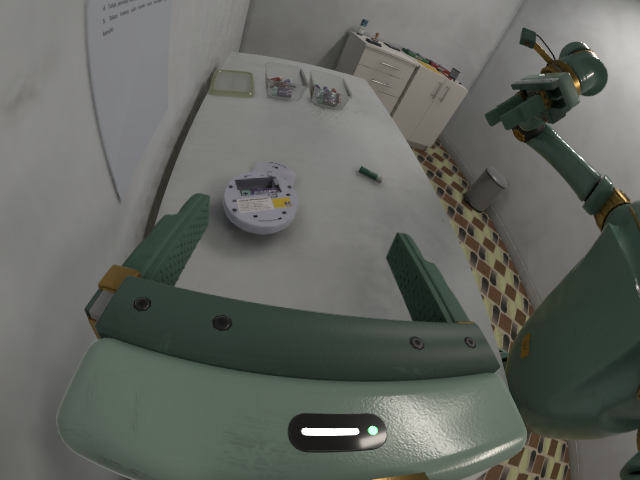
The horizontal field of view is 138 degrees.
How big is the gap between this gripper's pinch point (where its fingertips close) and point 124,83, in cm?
23.2

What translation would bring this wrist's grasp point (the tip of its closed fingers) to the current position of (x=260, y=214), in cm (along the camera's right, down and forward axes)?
(-6.2, -2.4, 16.0)

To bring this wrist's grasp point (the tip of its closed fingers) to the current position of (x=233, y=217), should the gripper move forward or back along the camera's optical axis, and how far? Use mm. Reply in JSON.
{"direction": "forward", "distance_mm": 150}

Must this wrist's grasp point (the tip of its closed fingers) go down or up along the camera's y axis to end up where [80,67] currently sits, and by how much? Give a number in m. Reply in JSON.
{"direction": "up", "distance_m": 0.112}

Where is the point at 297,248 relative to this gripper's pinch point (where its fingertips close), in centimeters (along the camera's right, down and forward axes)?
(-2.1, 1.8, 20.1)

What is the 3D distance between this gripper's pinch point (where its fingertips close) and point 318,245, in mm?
216

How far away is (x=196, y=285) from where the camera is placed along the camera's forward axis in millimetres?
279

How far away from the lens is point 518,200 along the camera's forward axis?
1839 mm

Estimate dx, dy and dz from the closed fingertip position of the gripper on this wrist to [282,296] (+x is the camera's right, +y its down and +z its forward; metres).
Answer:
(-0.035, 0.074, 0.155)

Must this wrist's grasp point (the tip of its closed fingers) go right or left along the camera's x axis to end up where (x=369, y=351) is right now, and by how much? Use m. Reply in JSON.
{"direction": "right", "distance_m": 0.021}

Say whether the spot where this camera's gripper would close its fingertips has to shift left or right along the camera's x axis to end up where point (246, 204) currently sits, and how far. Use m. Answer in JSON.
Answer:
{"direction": "left", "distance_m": 0.080}

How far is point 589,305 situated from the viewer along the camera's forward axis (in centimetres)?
27.6

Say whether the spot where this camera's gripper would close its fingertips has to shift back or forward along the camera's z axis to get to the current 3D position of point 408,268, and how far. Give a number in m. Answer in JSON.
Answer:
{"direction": "back", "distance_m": 0.018}

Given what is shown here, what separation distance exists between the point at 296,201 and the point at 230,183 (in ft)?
0.296

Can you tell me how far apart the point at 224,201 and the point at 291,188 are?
94 mm

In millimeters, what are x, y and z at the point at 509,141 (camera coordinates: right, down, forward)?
(1739, -904, 1884)

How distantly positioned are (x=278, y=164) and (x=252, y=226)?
0.175 metres

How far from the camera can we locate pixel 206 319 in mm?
55

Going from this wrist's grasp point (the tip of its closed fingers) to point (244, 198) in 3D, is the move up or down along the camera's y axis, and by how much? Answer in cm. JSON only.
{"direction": "up", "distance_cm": 4.5}

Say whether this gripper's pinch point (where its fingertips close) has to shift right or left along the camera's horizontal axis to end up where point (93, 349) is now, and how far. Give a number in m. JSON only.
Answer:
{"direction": "left", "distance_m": 0.037}
